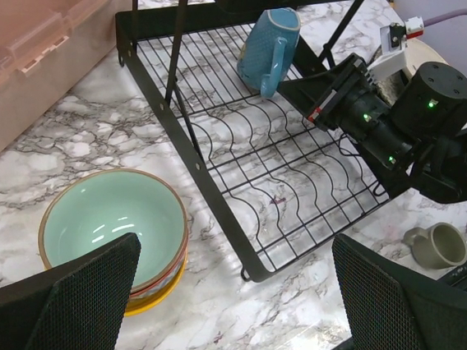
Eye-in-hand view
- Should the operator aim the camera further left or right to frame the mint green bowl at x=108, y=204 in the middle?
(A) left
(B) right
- (A) left
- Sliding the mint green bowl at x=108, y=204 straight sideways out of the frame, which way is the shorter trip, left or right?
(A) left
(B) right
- (A) left
